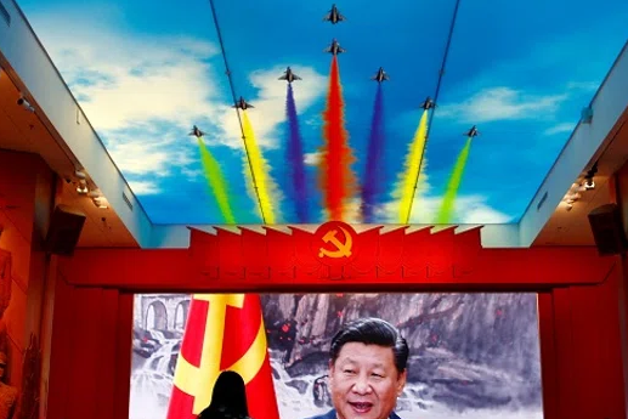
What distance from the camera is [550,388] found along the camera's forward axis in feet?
48.9

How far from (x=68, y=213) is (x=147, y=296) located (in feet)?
12.0

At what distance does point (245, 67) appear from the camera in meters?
11.3

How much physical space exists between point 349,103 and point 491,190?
3.86 metres

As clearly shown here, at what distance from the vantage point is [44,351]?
1243cm

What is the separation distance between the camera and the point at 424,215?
53.0 feet

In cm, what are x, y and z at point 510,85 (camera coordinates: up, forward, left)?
(149, 1170, -237)

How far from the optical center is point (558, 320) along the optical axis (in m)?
15.1

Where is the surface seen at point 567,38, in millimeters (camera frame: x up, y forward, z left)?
(1867, 10602, -2772)

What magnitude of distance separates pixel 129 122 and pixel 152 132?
40 cm

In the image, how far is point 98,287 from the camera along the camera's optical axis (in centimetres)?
1541

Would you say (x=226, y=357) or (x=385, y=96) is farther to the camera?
(x=226, y=357)

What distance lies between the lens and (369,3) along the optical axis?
32.8ft

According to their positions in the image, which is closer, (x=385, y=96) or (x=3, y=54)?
(x=3, y=54)

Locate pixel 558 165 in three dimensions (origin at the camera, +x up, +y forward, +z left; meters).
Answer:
(0.62, 13.70, -3.46)

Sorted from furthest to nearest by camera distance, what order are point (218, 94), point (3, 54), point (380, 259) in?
point (380, 259) → point (218, 94) → point (3, 54)

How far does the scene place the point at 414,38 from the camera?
10.7m

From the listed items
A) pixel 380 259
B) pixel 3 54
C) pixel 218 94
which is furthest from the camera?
pixel 380 259

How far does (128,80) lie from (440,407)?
279 inches

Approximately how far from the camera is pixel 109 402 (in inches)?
584

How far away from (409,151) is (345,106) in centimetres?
164

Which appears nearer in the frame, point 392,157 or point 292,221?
point 392,157

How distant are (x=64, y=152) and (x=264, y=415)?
5.67m
